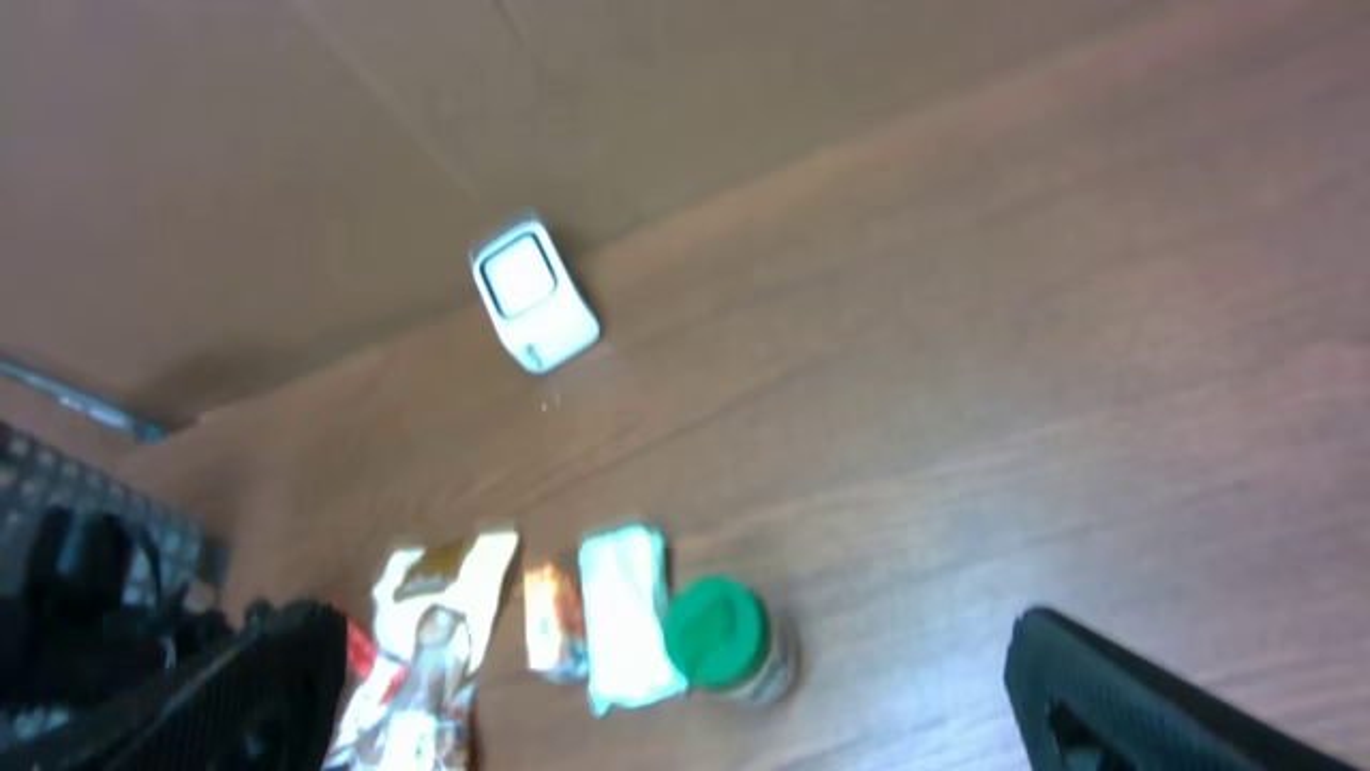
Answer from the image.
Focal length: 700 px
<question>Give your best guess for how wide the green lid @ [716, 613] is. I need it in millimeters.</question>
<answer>~64 mm</answer>
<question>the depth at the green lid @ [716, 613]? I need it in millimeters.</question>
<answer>~427 mm</answer>
